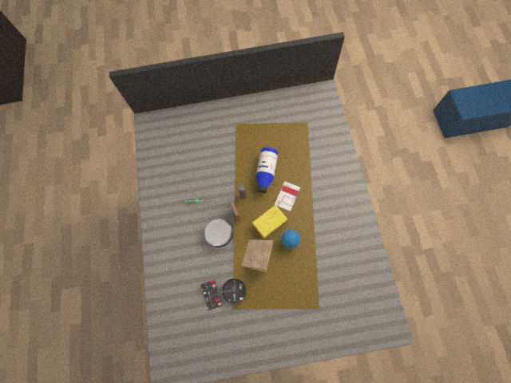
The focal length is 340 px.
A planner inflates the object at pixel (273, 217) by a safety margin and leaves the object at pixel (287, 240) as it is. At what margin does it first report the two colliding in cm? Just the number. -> 2
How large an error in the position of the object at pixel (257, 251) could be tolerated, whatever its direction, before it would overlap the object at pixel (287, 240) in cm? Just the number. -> 3
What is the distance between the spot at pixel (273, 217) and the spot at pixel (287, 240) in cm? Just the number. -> 9
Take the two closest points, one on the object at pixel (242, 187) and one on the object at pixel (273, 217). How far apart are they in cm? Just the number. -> 8
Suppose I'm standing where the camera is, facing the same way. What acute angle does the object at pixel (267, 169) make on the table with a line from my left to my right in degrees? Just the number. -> 80
